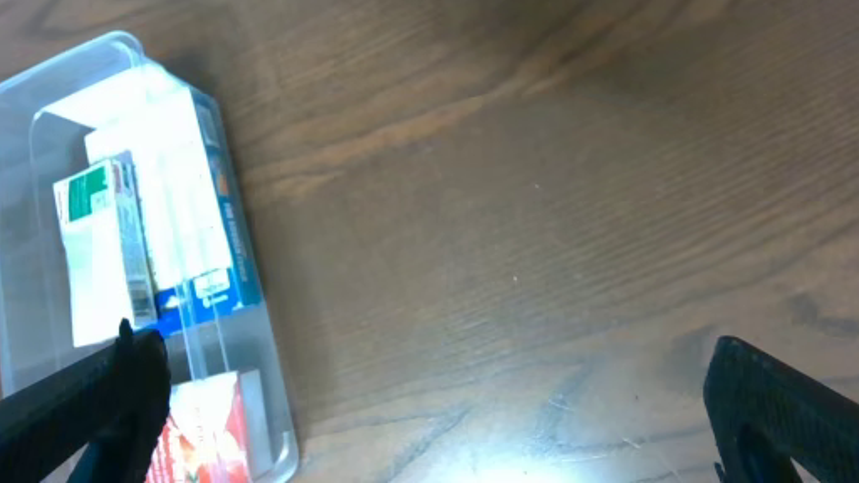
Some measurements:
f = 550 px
<question>After going 28 in forward, am I still short of the container at (29, 133)? (Y/N)</question>
<answer>N</answer>
<question>Which side of the fingers is the container at (29, 133) on, and how far over?</question>
<answer>11.5 in to the left</answer>
